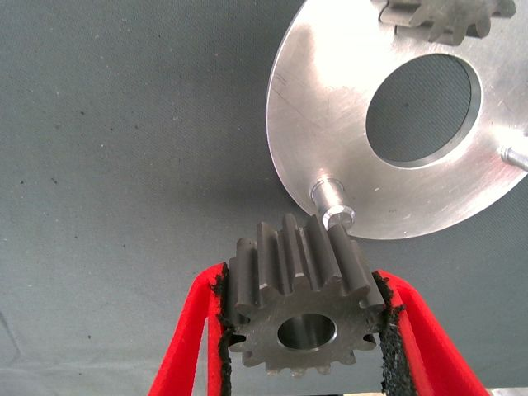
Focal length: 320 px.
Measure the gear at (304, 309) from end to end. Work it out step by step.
Actual size ≈ 4.5 cm
Opposite edges: (300, 375), (310, 218)
Size in pixels = sqrt((310 - 300)^2 + (375 - 218)^2) = 157 px
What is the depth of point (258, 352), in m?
0.086
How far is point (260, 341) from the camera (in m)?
0.083
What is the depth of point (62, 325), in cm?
20.3
